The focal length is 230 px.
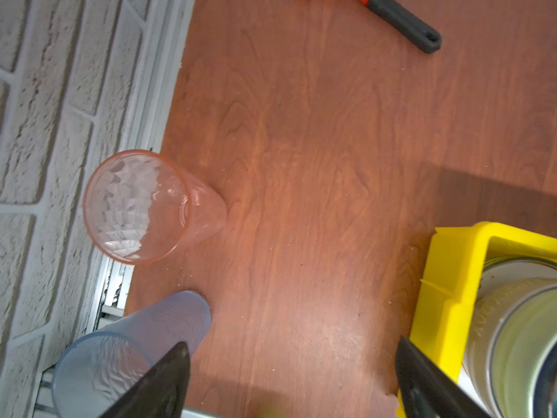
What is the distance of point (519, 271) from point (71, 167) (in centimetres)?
54.7

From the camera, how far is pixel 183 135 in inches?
13.29

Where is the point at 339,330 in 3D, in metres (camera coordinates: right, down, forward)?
(0.083, 0.154, 0.308)

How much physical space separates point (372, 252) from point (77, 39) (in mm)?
425

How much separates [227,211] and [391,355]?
0.288m

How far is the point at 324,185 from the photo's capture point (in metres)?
0.318

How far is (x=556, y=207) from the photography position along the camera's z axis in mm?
293

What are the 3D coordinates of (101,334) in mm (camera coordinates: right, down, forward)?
(-140, 94, 193)

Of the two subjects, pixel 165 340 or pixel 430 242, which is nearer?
pixel 165 340

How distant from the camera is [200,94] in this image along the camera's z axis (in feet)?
1.110

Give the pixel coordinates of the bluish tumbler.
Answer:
(128, 347)

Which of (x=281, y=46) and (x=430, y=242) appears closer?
(x=430, y=242)

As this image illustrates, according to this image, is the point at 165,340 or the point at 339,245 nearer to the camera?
the point at 165,340

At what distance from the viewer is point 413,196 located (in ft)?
1.012

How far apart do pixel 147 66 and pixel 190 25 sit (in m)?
0.092

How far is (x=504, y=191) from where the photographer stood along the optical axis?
0.299m

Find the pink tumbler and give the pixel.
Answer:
(134, 206)

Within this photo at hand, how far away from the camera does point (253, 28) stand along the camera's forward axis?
336 mm

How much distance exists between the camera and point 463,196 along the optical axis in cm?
30.3
